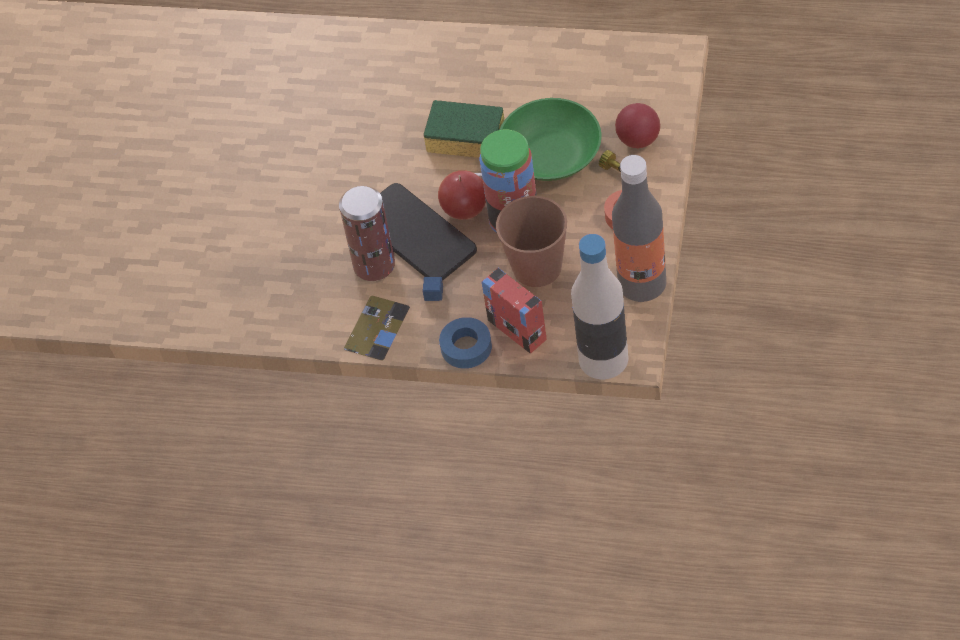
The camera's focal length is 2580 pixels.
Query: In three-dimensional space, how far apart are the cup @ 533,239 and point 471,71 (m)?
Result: approximately 0.31 m
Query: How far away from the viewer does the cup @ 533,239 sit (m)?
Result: approximately 3.21 m
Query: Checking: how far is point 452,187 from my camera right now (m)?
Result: approximately 3.22 m
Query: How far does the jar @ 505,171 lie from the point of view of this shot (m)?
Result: approximately 3.13 m
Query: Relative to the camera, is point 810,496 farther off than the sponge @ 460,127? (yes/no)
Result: yes
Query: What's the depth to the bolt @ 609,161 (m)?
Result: approximately 3.27 m
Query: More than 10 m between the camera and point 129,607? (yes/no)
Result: no
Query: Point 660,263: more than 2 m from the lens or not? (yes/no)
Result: yes
